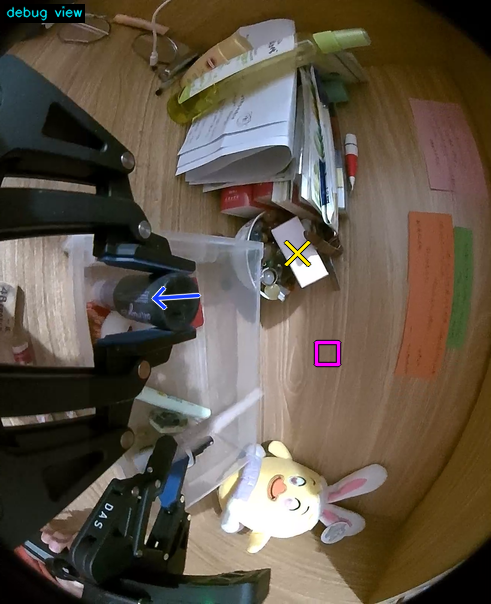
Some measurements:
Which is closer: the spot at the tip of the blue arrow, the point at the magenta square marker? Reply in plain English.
The spot at the tip of the blue arrow and the point at the magenta square marker differ in depth, and the closer of them is the spot at the tip of the blue arrow.
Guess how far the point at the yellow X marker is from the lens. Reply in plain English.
The point at the yellow X marker sits 0.241 m from the camera.
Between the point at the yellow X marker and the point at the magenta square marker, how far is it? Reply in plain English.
Taking depth into account, the point at the magenta square marker and the point at the yellow X marker are 0.156 m apart.
